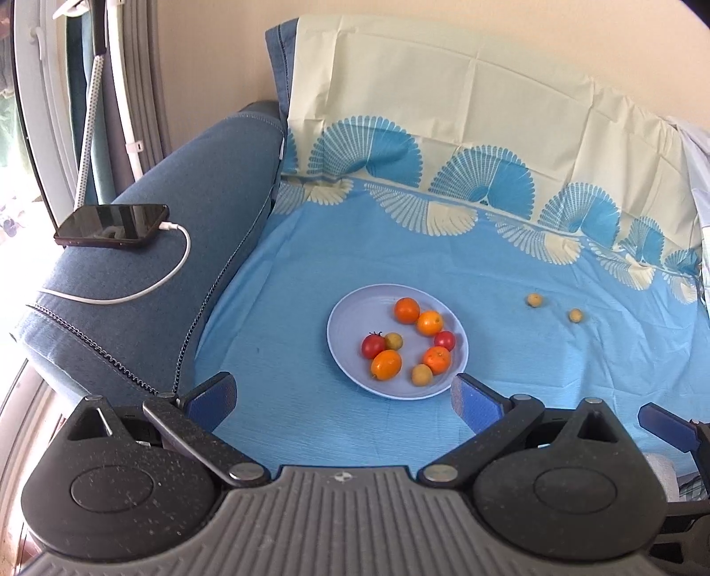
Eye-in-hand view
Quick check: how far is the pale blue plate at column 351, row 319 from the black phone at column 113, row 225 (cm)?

They're about 34.0 centimetres apart.

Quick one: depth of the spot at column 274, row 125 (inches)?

The depth is 26.0 inches.

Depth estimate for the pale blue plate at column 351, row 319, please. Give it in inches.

Close to 18.2 inches.

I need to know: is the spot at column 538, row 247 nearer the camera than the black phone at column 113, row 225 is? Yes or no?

No.

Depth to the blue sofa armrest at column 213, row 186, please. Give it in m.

It's 0.453 metres away.

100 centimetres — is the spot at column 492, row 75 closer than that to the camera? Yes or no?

Yes.

